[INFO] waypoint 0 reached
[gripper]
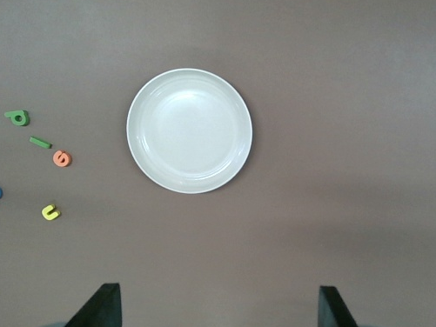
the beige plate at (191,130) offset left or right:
left: 7.4cm
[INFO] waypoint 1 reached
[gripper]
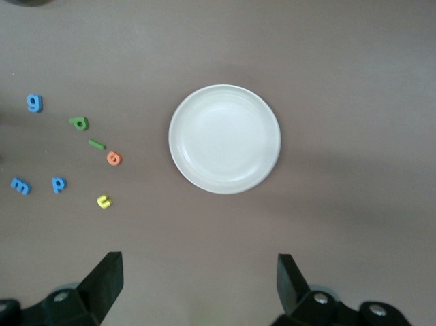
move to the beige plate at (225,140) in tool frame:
right: 2.4cm / up: 6.6cm / forward: 33.6cm
